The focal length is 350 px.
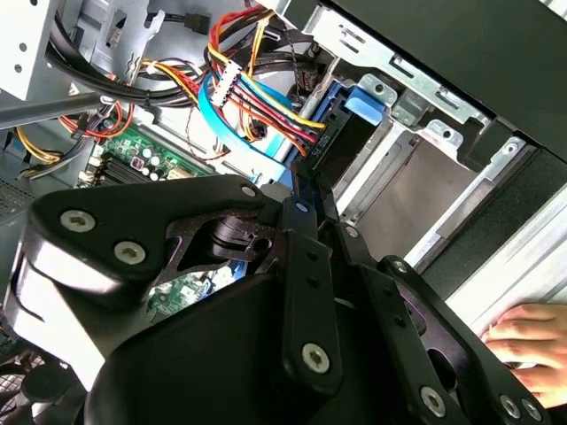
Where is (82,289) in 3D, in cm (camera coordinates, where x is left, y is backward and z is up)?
(3.9, -6.7, -1.5)

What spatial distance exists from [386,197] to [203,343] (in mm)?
262

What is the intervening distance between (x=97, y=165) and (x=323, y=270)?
28.4cm

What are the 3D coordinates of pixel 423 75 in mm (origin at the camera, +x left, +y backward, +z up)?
(-54, -134, 52)

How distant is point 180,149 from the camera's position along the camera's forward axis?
32.3cm

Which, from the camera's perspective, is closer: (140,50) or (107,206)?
(107,206)

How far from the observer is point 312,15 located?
0.130 m

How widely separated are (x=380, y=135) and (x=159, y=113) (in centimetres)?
22.5

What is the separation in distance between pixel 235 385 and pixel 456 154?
13.9 centimetres

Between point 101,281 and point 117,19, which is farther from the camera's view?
point 117,19

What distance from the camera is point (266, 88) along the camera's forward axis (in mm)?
199

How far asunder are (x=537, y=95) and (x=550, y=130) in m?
0.015

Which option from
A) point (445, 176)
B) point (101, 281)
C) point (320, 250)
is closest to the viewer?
point (101, 281)

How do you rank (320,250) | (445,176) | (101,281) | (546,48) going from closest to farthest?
(101,281)
(320,250)
(546,48)
(445,176)

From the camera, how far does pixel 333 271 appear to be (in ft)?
0.374

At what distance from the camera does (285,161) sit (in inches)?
6.88

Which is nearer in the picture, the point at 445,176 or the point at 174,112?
the point at 445,176

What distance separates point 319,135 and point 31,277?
116 millimetres

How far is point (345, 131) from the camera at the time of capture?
160 mm

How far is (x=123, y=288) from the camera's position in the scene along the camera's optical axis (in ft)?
0.218

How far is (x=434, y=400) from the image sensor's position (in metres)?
0.067

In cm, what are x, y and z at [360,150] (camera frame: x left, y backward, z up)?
(-3.6, -16.2, 2.8)

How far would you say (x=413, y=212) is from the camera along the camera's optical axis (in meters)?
0.237
